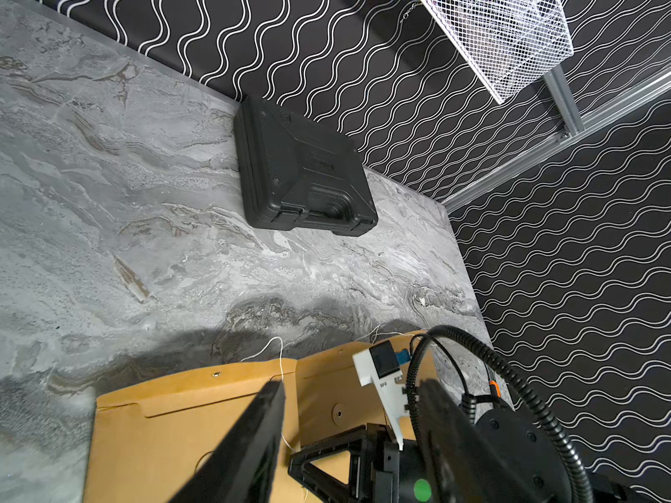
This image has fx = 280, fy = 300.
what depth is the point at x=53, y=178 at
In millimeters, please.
~286 millimeters
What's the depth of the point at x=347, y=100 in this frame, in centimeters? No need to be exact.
~55 centimeters
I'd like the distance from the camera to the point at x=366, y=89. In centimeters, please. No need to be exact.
~53 centimeters
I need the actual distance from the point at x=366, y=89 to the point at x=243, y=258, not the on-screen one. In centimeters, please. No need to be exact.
~38 centimeters
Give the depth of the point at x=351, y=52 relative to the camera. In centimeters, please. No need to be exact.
~46 centimeters
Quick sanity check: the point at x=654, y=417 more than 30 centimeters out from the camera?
Yes
